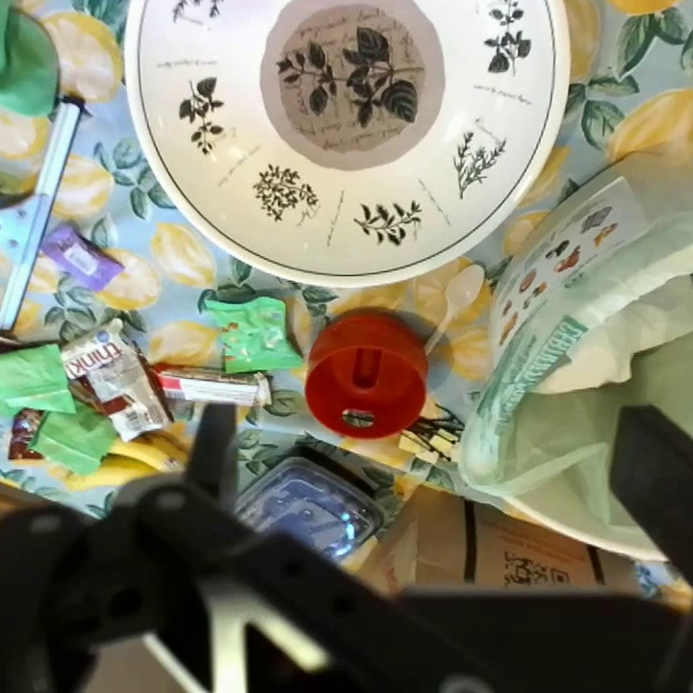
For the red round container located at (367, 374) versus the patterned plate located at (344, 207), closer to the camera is the patterned plate.
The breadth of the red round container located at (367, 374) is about 12.0 cm.
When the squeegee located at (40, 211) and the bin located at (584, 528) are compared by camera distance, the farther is the squeegee.
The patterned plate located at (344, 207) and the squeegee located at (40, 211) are 30.9 cm apart.
